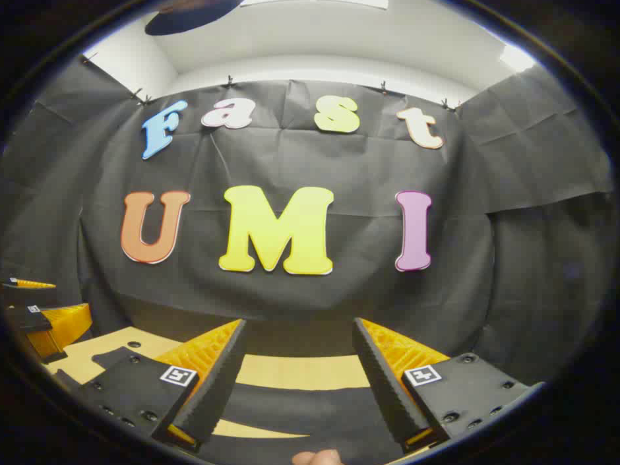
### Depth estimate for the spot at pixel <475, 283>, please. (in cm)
Approx. 73.2 centimeters

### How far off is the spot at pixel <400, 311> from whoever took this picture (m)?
Approx. 0.729 meters

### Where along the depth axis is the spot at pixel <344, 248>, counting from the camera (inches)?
Approx. 29.8 inches

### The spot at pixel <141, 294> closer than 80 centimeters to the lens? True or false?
True

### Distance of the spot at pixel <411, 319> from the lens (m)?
Approx. 0.724 meters

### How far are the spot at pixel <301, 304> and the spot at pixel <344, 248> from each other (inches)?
Approx. 10.7 inches

